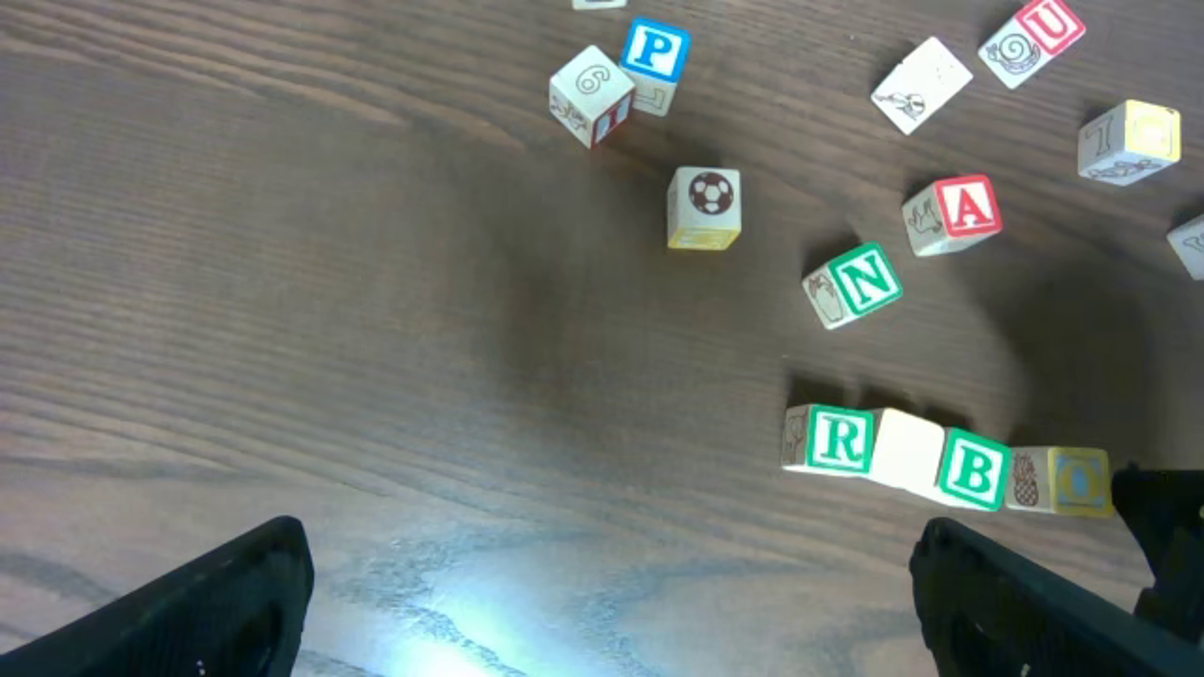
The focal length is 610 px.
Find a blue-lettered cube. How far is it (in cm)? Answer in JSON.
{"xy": [659, 44], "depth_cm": 29.6}
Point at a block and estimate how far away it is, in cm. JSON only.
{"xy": [591, 91], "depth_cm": 28.9}
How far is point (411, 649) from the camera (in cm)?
26.5
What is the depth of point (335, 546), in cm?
27.1
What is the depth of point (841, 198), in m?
0.323
